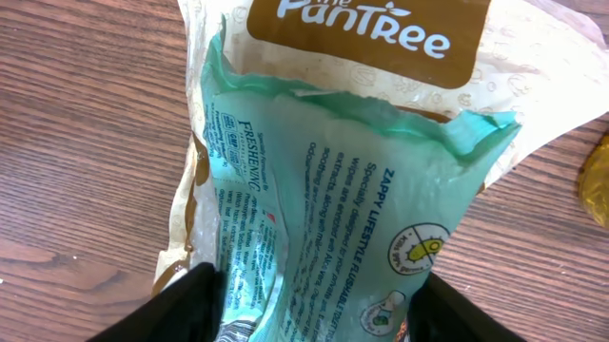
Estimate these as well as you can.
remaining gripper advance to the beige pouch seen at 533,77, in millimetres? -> 39 millimetres along the approach axis.
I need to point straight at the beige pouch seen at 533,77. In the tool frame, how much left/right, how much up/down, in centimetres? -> Move the gripper 7.9 centimetres to the right and 5.5 centimetres up.
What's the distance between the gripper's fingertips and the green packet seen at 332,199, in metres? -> My estimate: 0.039 metres.
